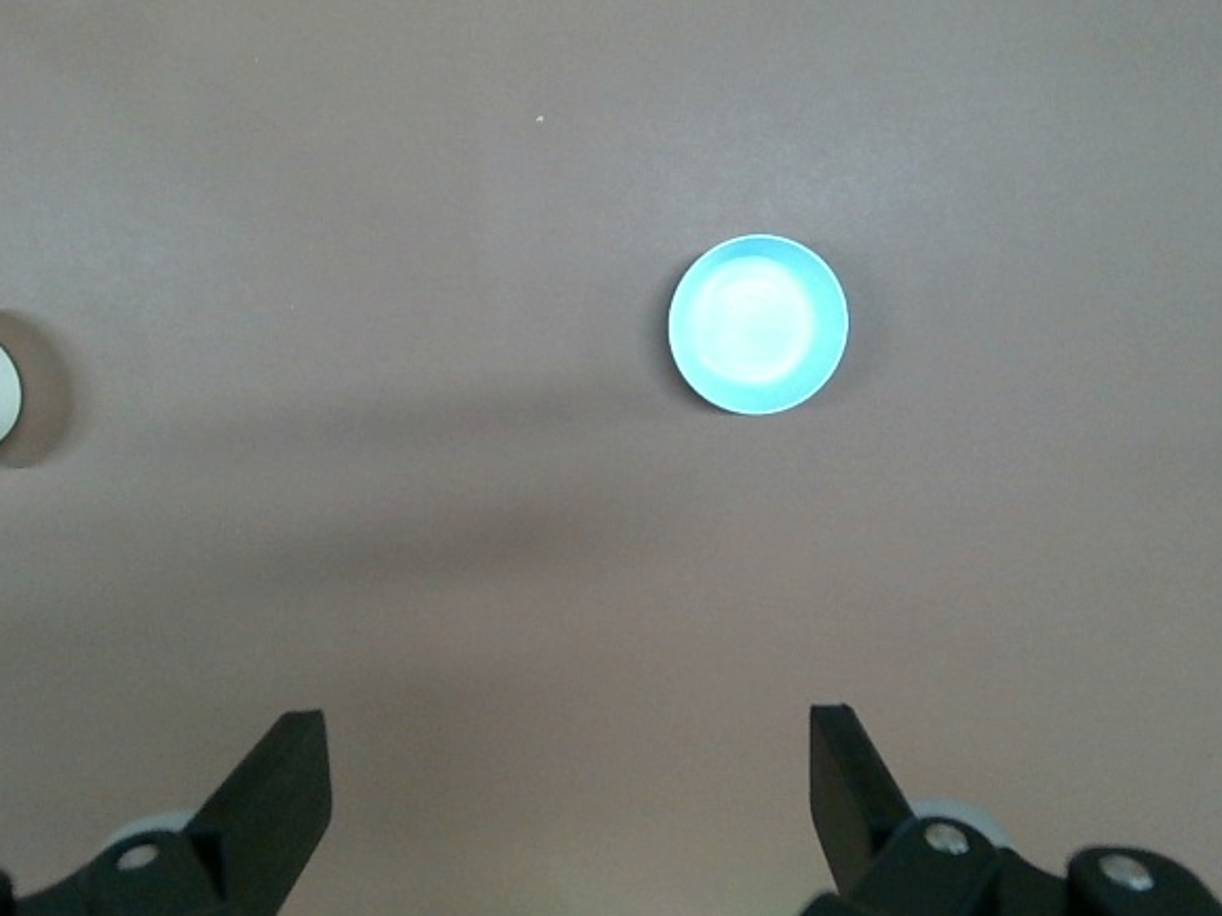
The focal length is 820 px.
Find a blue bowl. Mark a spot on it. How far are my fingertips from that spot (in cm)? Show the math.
Where the fingertips would meet: at (569, 720), depth ≈ 16.4 cm
Blue bowl: at (756, 309), depth ≈ 57.6 cm
Ahead = object depth - fingertip depth = 57.6 - 16.4 = 41.2 cm
Right of the fingertips ≈ 10.4 cm
Down from the fingertips ≈ -14.0 cm
Total distance = √(ahead² + right² + down²) = √(41.2² + 10.4² + (-14.0)²) = 44.7 cm
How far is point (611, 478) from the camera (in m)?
0.606
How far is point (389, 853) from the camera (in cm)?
65.9
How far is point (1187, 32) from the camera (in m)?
0.544
